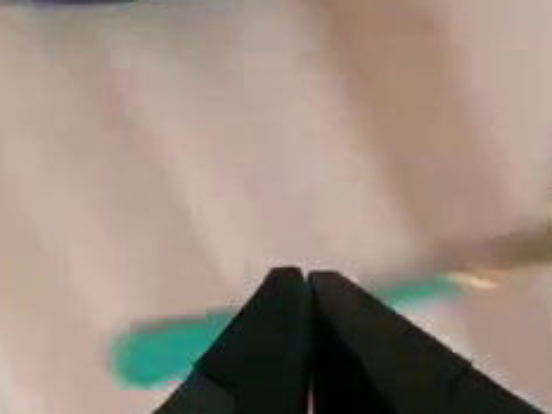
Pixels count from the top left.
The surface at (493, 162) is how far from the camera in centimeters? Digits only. 22.3
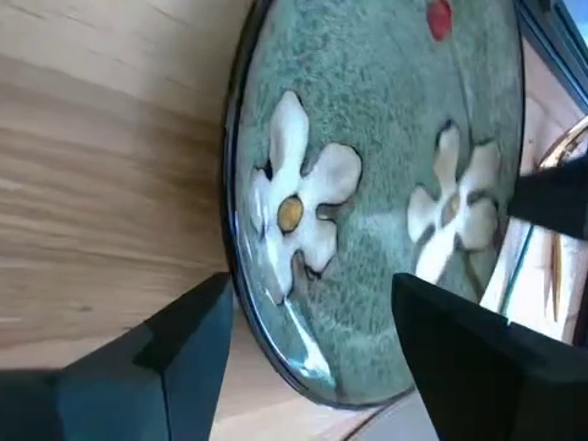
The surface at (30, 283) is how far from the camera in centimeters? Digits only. 9.6
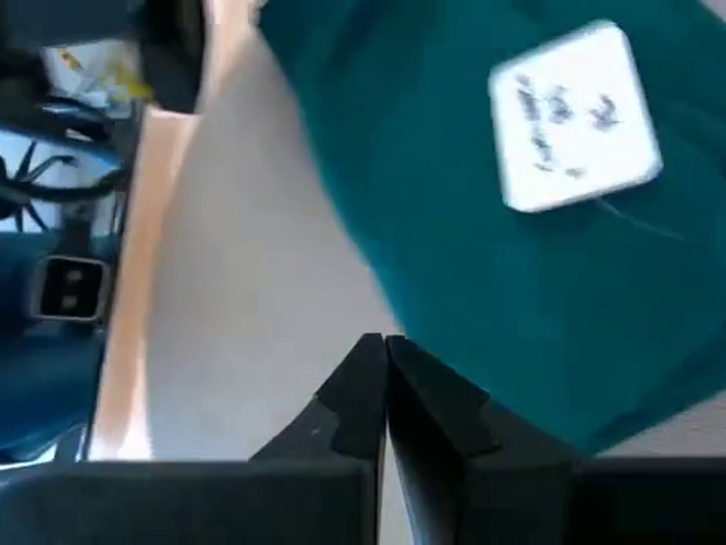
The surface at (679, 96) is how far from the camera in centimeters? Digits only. 13.2
